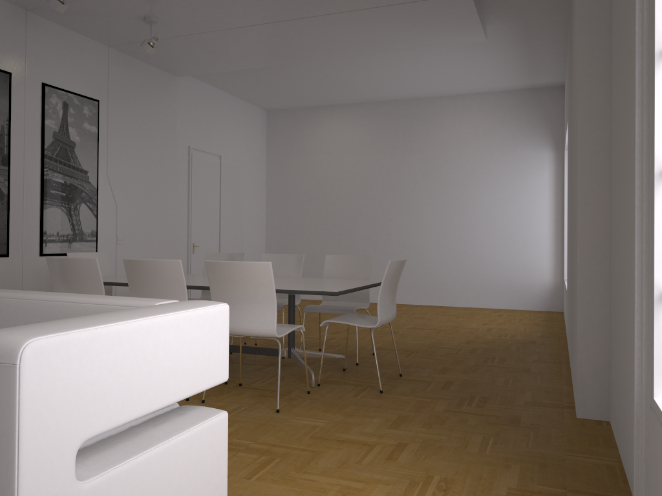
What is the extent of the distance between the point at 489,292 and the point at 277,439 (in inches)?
269

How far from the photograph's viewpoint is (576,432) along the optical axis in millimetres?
3197

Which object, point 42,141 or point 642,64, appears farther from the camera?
point 42,141

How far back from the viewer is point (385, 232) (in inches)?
389

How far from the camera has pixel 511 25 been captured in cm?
644

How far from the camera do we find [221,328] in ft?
5.99

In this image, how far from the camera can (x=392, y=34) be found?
20.5ft

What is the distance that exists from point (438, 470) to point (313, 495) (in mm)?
630

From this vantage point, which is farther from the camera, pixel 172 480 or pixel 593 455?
pixel 593 455

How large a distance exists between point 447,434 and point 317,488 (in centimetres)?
99

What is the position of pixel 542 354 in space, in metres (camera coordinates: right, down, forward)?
(2.01, 1.12, 5.45)

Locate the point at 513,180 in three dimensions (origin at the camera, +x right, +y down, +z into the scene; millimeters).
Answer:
(2910, -885, 9132)

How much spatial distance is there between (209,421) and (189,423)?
2.8 inches

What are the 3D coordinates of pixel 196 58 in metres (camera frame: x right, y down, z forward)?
(-1.68, -2.21, 7.14)

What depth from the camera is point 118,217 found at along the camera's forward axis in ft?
22.6

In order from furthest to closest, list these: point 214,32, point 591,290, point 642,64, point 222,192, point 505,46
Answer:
point 222,192 → point 505,46 → point 214,32 → point 591,290 → point 642,64

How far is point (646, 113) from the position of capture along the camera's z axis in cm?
202

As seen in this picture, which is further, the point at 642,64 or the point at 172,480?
the point at 642,64

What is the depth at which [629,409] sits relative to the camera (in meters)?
2.49

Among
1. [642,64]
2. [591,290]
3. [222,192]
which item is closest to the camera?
[642,64]

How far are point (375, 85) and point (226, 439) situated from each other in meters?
7.77

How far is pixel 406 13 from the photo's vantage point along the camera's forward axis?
5.69 m

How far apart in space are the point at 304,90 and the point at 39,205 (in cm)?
475
